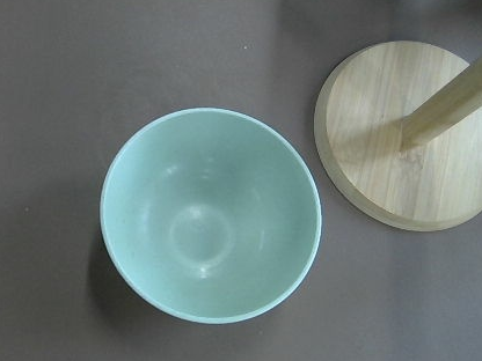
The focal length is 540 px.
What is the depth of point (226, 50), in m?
0.41
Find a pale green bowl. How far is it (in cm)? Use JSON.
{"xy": [212, 218], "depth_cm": 36.7}
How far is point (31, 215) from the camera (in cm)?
36.9
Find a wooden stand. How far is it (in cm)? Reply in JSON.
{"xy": [413, 129], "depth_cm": 38.1}
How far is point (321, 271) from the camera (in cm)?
37.7
